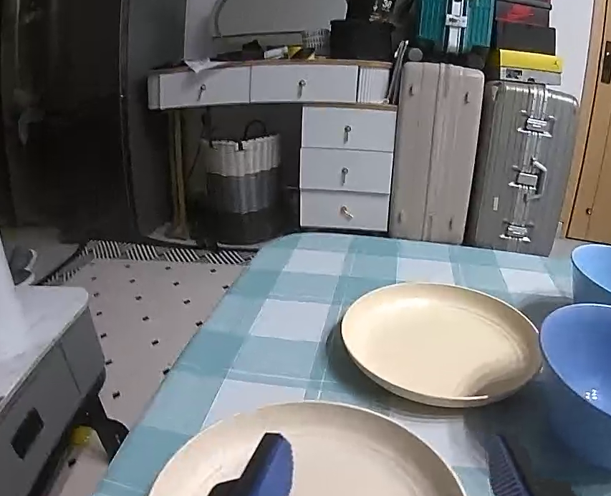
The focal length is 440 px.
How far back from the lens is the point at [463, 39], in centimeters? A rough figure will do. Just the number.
139

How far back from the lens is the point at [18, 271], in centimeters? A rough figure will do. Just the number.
158

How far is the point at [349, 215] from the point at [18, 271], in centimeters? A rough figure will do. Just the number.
141

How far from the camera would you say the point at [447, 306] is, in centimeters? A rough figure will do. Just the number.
47

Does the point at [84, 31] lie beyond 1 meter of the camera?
Yes.

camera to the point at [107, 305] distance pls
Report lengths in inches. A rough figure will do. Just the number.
55

